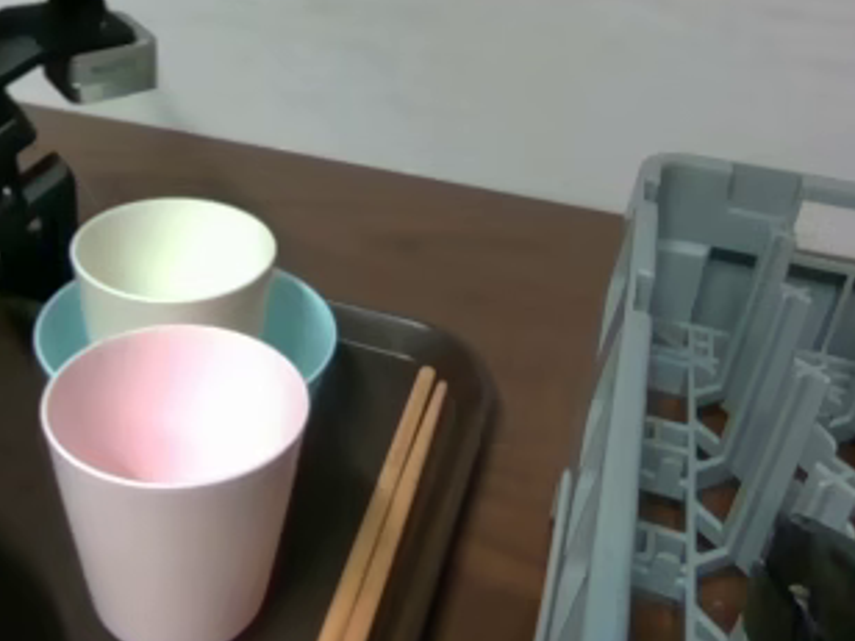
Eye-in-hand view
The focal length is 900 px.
**Question:** Scanning this image left to right, as in English, would you reach the white cup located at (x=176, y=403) after or before the centre?
**Answer:** before

**Question:** If I poke the white cup on its left side, will it slide toward the centre of the photo?
**Answer:** yes

